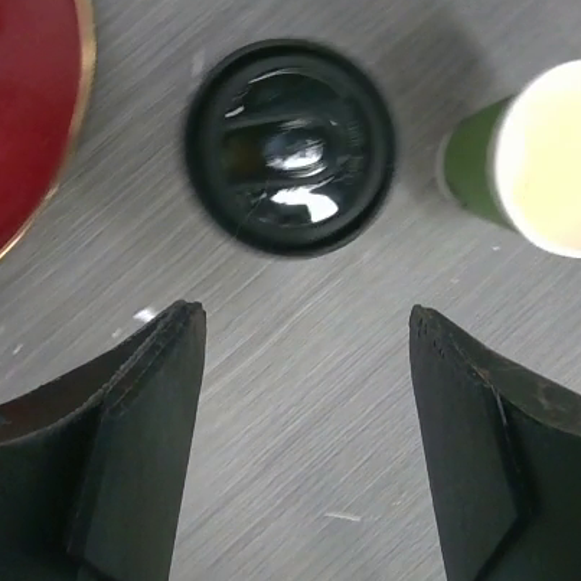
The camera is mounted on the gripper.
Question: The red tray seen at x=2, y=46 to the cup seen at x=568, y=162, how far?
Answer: 30.3 centimetres

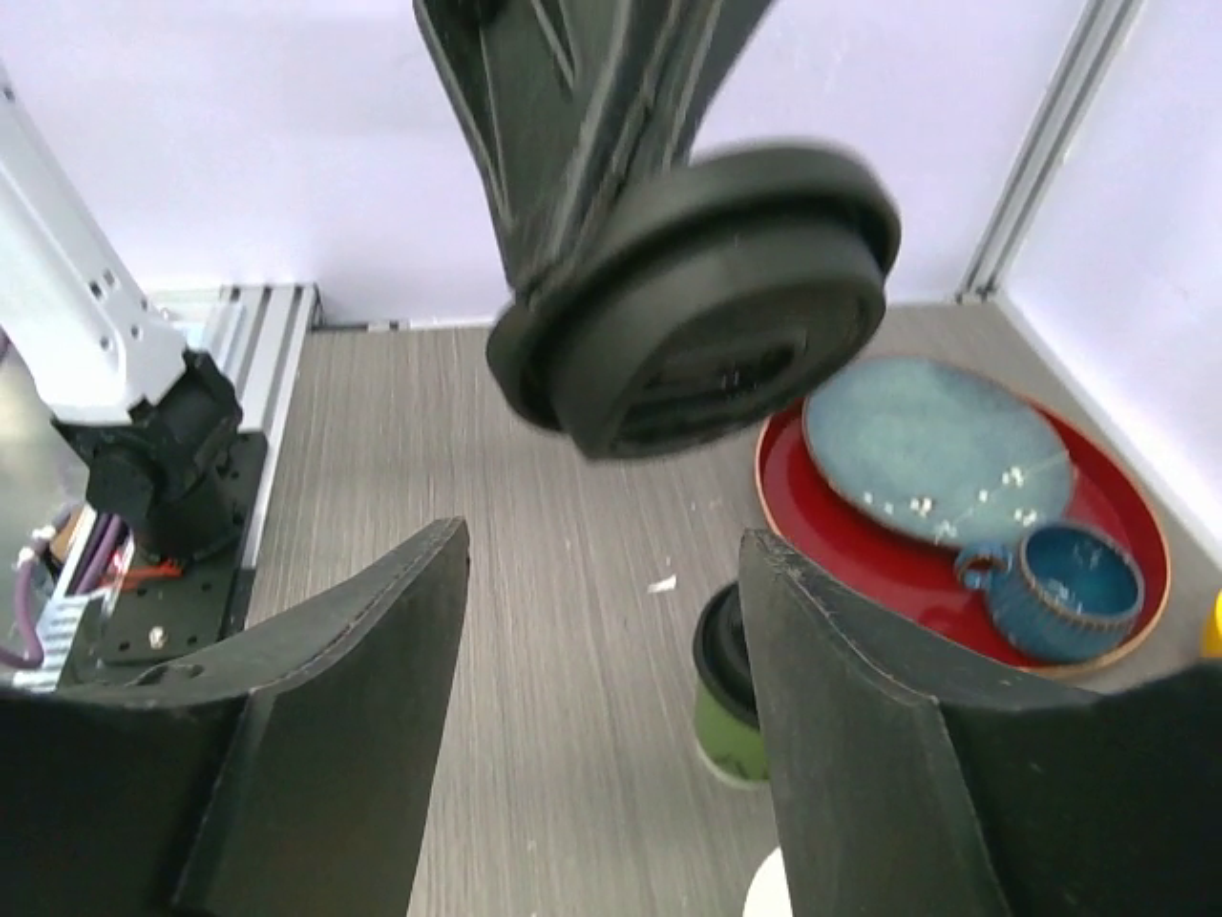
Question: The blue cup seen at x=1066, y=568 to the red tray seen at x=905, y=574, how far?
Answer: 10.5 centimetres

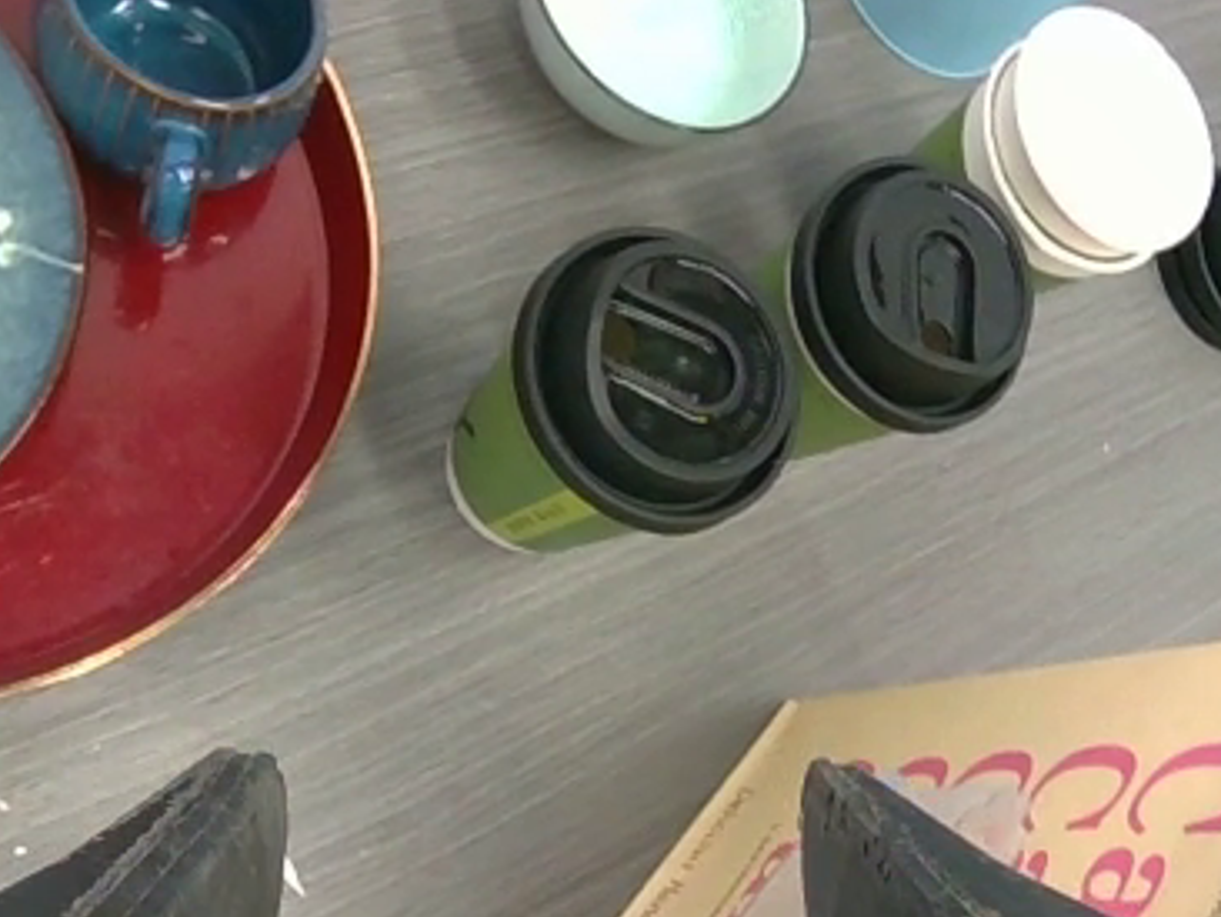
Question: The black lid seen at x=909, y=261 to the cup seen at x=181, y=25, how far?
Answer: 25.0 centimetres

